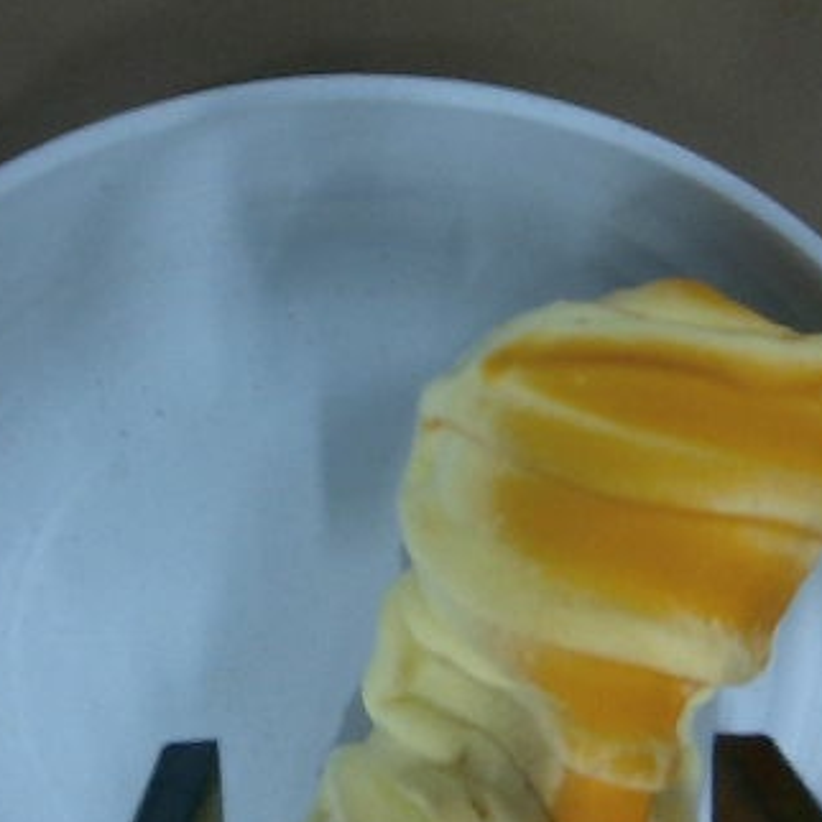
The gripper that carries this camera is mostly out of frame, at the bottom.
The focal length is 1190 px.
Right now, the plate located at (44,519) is 7.9cm from the gripper tips.
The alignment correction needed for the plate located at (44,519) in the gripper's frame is 6.5cm left and 2.9cm up.
